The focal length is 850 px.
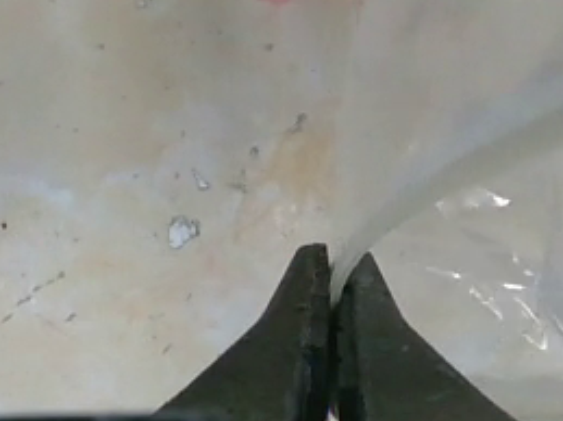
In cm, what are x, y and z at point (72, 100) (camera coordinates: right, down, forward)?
(-5.1, -2.7, 21.0)

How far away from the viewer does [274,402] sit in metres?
0.09

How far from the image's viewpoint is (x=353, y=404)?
3.36 inches

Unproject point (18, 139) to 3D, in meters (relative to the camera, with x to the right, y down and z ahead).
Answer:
(-0.063, -0.017, 0.209)

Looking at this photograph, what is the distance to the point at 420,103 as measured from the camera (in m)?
0.26

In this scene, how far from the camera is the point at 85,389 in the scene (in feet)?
0.77

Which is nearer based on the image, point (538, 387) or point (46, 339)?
point (46, 339)

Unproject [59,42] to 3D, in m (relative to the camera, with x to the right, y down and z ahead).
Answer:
(-0.053, -0.041, 0.205)

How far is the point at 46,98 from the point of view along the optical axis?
0.683 feet

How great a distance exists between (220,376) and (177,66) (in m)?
0.14

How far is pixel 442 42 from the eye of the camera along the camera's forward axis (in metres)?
0.26

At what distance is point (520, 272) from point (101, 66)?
16.4cm

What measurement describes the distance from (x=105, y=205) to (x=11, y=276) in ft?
0.10

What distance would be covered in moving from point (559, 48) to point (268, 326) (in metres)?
0.20

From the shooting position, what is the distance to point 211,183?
0.23 meters

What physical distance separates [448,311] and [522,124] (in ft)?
0.22

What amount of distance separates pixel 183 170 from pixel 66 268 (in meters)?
0.04

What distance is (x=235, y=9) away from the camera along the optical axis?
21.9 centimetres

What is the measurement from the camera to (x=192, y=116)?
223mm

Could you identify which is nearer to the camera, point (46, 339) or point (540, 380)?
point (46, 339)
